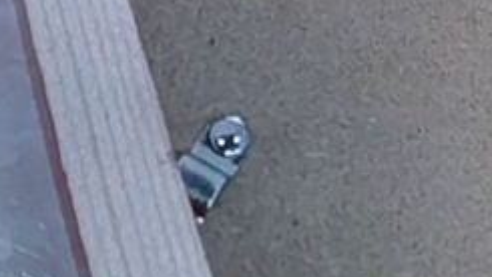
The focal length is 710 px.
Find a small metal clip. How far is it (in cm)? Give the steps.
Pixel: (223, 143)
Endpoints: (189, 196), (238, 117)
Size in pixels = √((238 - 189)² + (196 - 117)²) = 93 px
Actual size ≈ 1.6 cm
Distance = focal length · actual size / size in pixels = 710 · 1.6 / 93 = 12.2 cm
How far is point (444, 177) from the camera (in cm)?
12.0
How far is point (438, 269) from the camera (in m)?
0.116
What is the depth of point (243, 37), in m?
0.122
